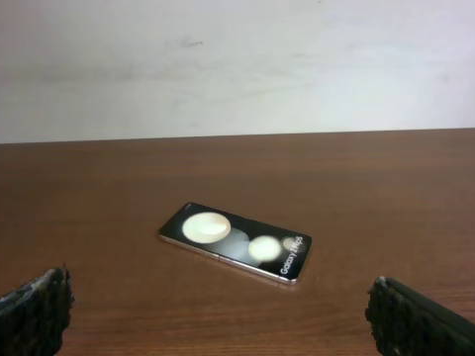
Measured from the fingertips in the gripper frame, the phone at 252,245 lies 2.9 cm right, 14.7 cm down and 21.1 cm forward.
